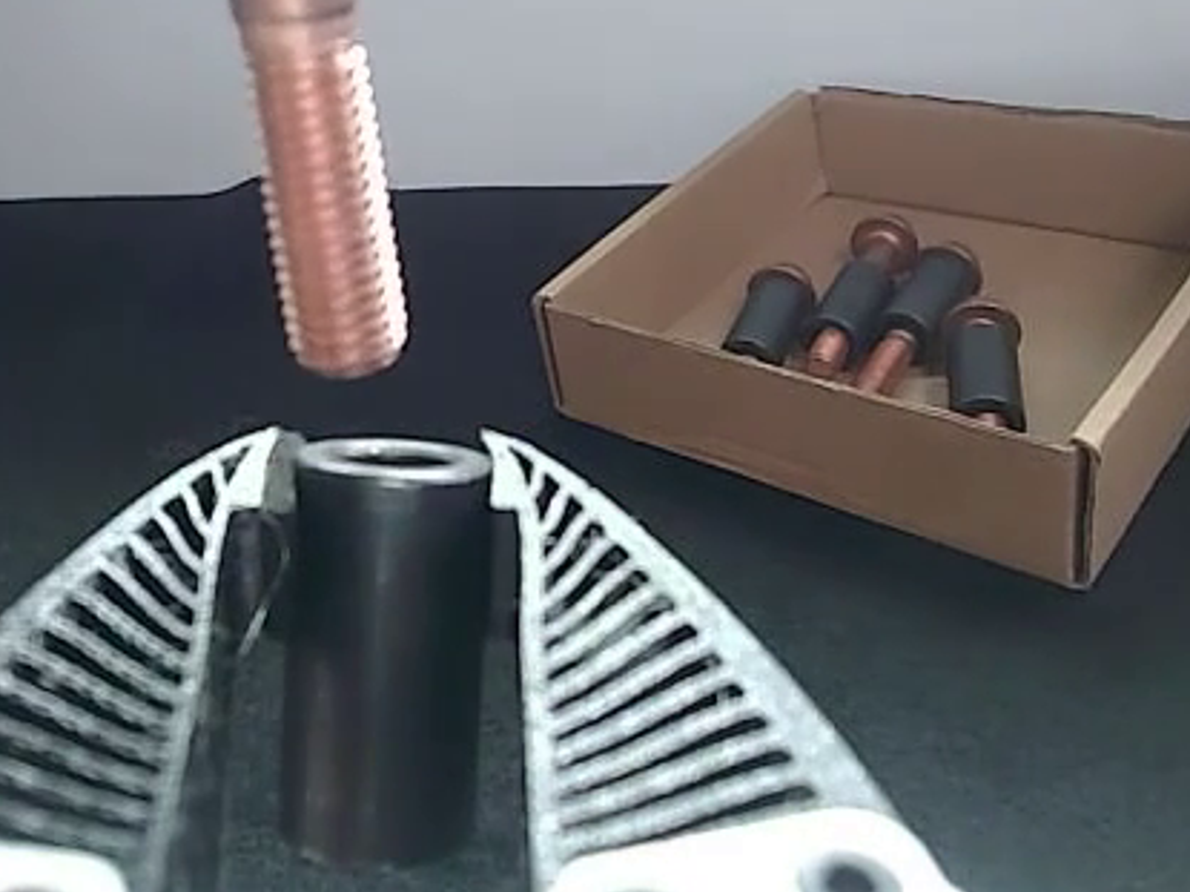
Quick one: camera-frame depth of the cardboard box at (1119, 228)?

403mm

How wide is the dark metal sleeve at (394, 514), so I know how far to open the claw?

19mm

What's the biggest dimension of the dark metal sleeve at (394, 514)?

40mm

